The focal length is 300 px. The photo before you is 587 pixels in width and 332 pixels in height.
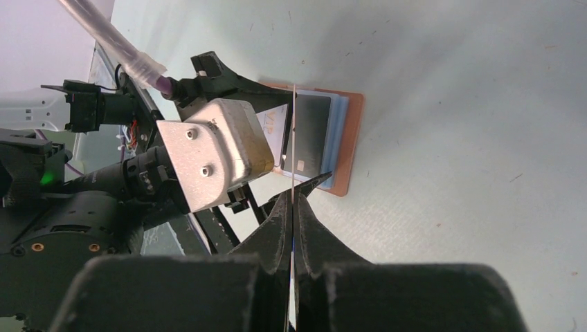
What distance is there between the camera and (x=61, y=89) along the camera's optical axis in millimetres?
483

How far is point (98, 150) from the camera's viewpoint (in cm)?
79.3

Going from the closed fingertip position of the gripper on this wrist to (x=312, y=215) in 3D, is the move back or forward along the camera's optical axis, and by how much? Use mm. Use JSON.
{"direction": "back", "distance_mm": 39}

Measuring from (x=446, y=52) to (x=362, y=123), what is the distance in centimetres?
9.1

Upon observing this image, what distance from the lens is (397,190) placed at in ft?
0.88

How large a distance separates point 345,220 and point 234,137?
198 mm

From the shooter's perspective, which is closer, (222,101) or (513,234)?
(222,101)

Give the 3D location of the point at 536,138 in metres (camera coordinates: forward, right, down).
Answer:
(0.202, 0.165, -0.019)

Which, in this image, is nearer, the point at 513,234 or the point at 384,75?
the point at 513,234

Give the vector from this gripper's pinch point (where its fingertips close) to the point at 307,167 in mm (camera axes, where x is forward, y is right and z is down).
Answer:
(169, 14, -16)

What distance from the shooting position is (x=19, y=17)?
64.6cm

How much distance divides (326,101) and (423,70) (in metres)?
0.09

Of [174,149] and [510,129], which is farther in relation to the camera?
[510,129]

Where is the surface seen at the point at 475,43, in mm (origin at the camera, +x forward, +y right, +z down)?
(223, 136, -92)

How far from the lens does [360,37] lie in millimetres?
285

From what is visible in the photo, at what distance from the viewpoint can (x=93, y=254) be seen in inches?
5.59

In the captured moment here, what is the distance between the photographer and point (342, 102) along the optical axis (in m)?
0.29

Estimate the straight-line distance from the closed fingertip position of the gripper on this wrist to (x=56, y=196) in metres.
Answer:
0.15

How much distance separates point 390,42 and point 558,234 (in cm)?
19.4

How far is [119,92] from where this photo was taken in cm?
64.1

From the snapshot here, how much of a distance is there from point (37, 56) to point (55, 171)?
739 mm

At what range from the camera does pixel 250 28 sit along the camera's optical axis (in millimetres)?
385

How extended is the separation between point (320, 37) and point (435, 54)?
0.407ft

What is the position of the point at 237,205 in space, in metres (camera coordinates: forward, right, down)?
(0.265, -0.052, 0.035)

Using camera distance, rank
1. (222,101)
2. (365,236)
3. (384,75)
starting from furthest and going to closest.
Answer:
(365,236) > (384,75) > (222,101)

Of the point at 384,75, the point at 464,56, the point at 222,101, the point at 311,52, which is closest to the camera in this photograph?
the point at 222,101

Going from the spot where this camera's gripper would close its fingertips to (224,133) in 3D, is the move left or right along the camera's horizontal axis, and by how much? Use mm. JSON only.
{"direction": "left", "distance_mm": 32}
